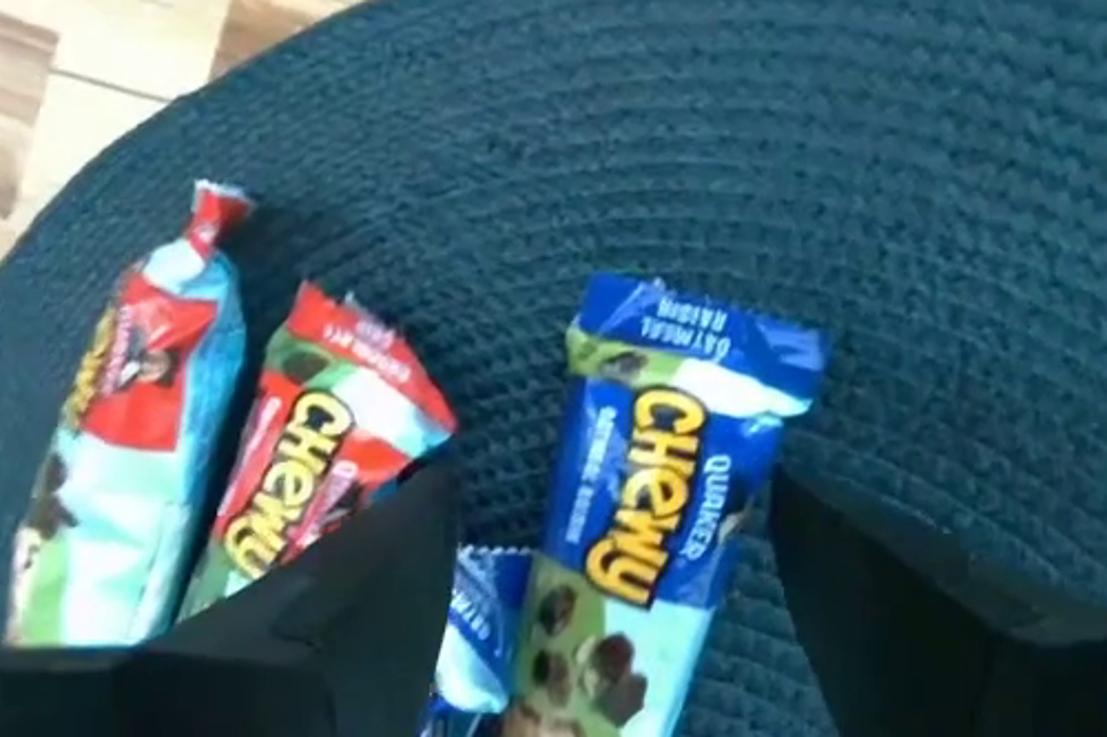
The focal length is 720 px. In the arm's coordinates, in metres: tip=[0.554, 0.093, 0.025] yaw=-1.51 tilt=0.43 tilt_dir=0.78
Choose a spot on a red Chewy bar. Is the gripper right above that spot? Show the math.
Red Chewy bar: at (304, 488)
Spot straight below the gripper: (623, 479)
Error right in the picture ≈ -0.058 m
Error up in the picture ≈ -0.004 m
Picture right, in the arm's axes = (cos(yaw), sin(yaw)) = (cos(-1.51), sin(-1.51)) = (0.061, -0.998)
Picture up, in the arm's axes = (-sin(yaw), cos(yaw)) = (0.998, 0.061)
Move = error right × picture right + error up × picture up = -0.058 × (0.061, -0.998) + (-0.004) × (0.998, 0.061) = (-0.008, 0.058) m
Target = tip + move = (0.554, 0.093) + (-0.008, 0.058) = (0.546, 0.151) m
Distance to move = √((-0.008)² + 0.058²) = 0.059 m
Lined up (within 0.02 m)? 0.059 ≥ 0.02, so no
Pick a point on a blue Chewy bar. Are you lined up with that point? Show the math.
Blue Chewy bar: at (658, 499)
Spot straight below the gripper: (623, 479)
Error right in the picture ≈ 0.006 m
Error up in the picture ≈ -0.002 m
Picture right, in the arm's axes = (cos(yaw), sin(yaw)) = (cos(-1.51), sin(-1.51)) = (0.061, -0.998)
Picture up, in the arm's axes = (-sin(yaw), cos(yaw)) = (0.998, 0.061)
Move = error right × picture right + error up × picture up = 0.006 × (0.061, -0.998) + (-0.002) × (0.998, 0.061) = (-0.002, -0.006) m
Target = tip + move = (0.554, 0.093) + (-0.002, -0.006) = (0.552, 0.087) m
Distance to move = √((-0.002)² + (-0.006)²) = 0.006 m
Lined up (within 0.02 m)? 0.006 < 0.02, so yes
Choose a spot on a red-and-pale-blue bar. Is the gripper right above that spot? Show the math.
Red-and-pale-blue bar: at (127, 441)
Spot straight below the gripper: (623, 479)
Error right in the picture ≈ -0.096 m
Error up in the picture ≈ 0.003 m
Picture right, in the arm's axes = (cos(yaw), sin(yaw)) = (cos(-1.51), sin(-1.51)) = (0.061, -0.998)
Picture up, in the arm's axes = (-sin(yaw), cos(yaw)) = (0.998, 0.061)
Move = error right × picture right + error up × picture up = -0.096 × (0.061, -0.998) + 0.003 × (0.998, 0.061) = (-0.003, 0.096) m
Target = tip + move = (0.554, 0.093) + (-0.003, 0.096) = (0.551, 0.189) m
Distance to move = √((-0.003)² + 0.096²) = 0.096 m
Lined up (within 0.02 m)? 0.096 ≥ 0.02, so no
